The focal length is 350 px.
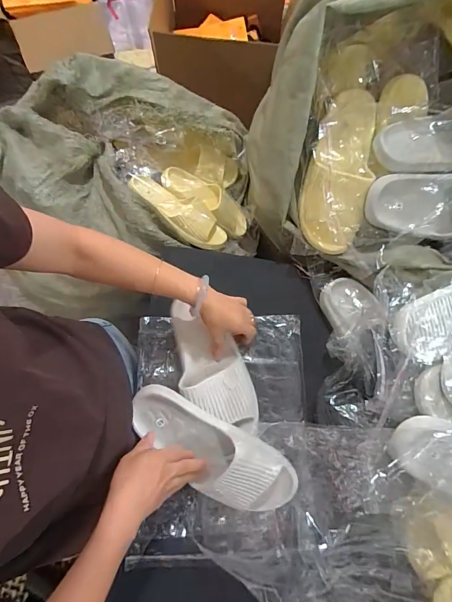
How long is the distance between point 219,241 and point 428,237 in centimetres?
43.0

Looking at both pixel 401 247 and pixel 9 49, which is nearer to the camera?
pixel 401 247

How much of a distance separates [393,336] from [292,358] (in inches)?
7.45

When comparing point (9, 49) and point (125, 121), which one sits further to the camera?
point (9, 49)

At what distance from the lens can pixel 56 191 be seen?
73.8 cm

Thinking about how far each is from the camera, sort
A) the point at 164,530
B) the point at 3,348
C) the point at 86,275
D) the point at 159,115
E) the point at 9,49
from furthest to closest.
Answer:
the point at 9,49
the point at 159,115
the point at 164,530
the point at 86,275
the point at 3,348

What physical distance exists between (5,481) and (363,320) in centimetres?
50.6

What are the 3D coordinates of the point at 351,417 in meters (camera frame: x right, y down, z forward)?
(0.196, 0.182, 0.539)

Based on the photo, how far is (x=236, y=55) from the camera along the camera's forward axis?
116.7 centimetres

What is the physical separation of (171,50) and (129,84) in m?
0.475

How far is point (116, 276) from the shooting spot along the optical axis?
460 mm

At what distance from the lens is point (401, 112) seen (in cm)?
56.1

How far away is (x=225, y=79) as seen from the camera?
3.999 feet

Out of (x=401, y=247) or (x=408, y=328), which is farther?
(x=401, y=247)

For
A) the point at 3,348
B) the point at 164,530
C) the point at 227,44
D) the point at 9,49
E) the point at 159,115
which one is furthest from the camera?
the point at 9,49

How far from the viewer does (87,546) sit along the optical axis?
1.205ft

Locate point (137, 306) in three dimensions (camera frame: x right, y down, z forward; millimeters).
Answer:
(-208, 12, 810)

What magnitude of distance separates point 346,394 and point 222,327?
23.2cm

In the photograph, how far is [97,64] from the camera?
0.831 metres

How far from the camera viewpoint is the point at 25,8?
5.301ft

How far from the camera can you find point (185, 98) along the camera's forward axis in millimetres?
848

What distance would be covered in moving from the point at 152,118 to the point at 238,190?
274mm

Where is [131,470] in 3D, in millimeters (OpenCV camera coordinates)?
(-116, 207, 422)
